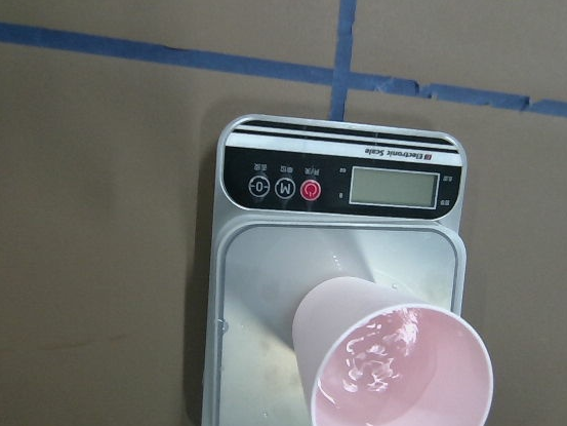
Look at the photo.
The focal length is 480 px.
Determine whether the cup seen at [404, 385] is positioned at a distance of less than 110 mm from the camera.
no
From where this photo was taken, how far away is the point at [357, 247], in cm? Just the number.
26.4
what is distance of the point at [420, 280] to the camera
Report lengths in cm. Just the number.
27.3
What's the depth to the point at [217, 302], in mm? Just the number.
254
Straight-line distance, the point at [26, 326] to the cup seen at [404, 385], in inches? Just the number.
8.2
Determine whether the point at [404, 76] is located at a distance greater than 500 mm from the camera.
no
